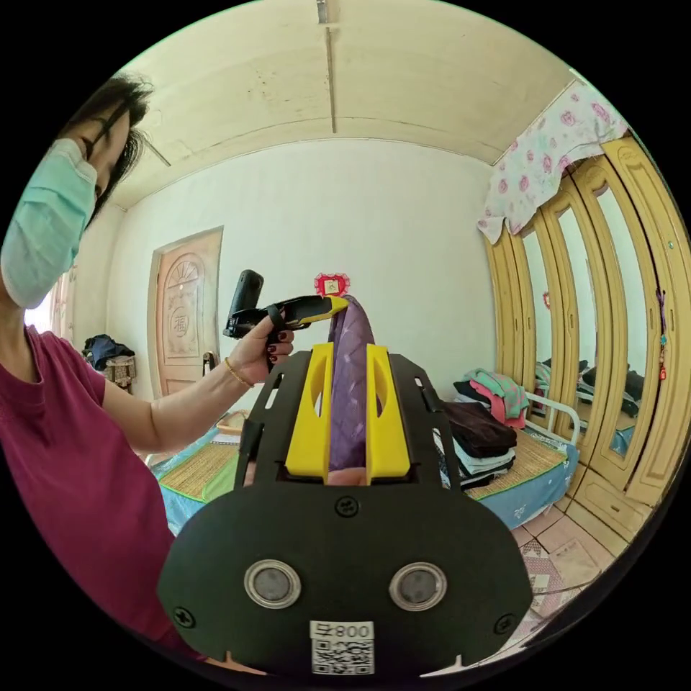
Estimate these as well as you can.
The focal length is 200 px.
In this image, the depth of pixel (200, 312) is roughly 1.638 m.
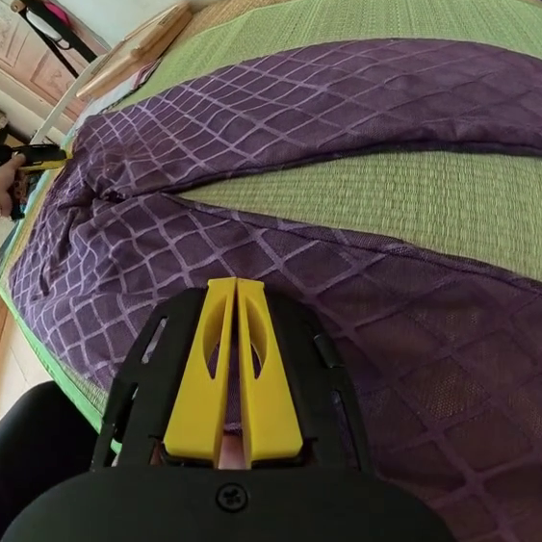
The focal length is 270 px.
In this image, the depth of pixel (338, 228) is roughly 0.178 m.
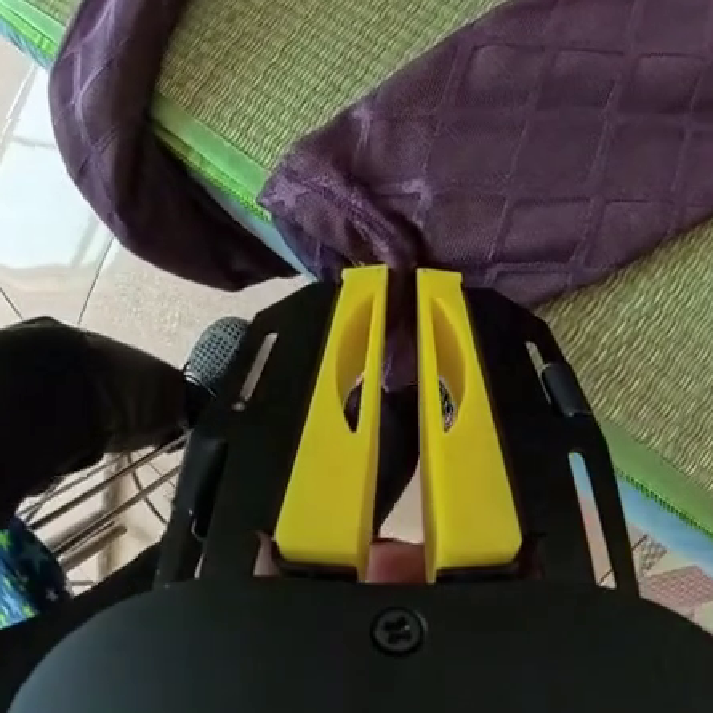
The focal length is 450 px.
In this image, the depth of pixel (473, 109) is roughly 0.168 m.
